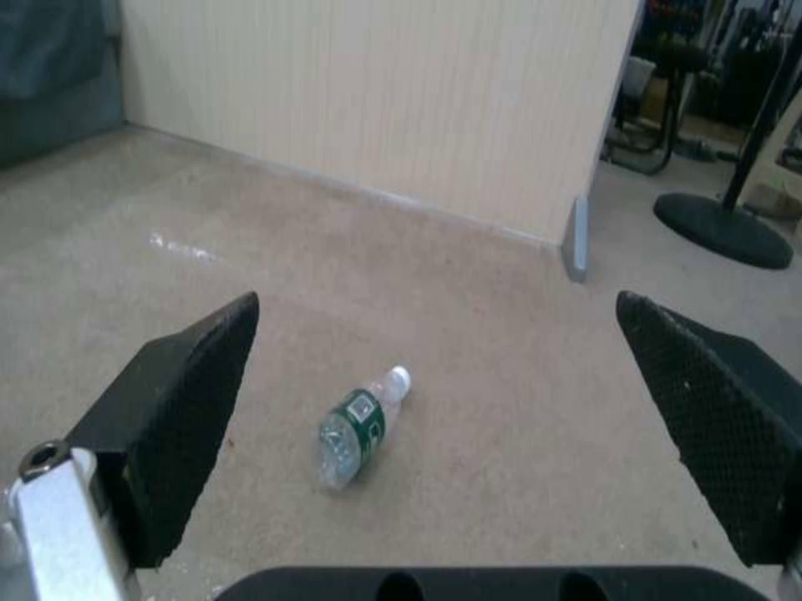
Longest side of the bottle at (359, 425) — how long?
0.164 m.
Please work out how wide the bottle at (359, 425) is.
0.061 m.
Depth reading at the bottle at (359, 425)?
0.435 m.
